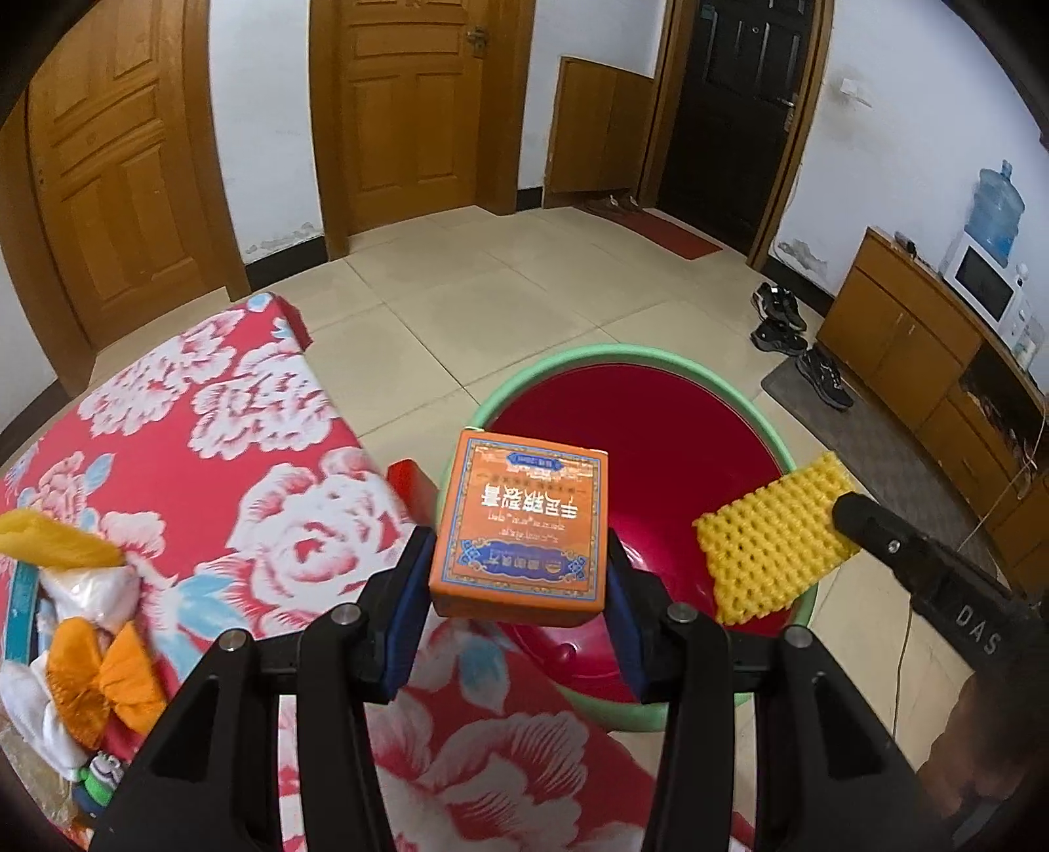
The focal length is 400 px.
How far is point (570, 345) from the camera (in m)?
1.160
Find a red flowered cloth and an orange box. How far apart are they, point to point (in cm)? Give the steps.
Red flowered cloth: pixel (213, 459), depth: about 17.9 cm
Orange box: pixel (522, 539), depth: about 9.8 cm
Offset across the image: about 17.4 cm
Depth offset = 17.9 - 9.8 = 8.1 cm
Total distance = sqrt(offset across the image^2 + depth offset^2) = sqrt(17.4^2 + 8.1^2) = 19.2 cm
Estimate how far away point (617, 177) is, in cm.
202.5
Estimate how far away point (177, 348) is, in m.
0.240
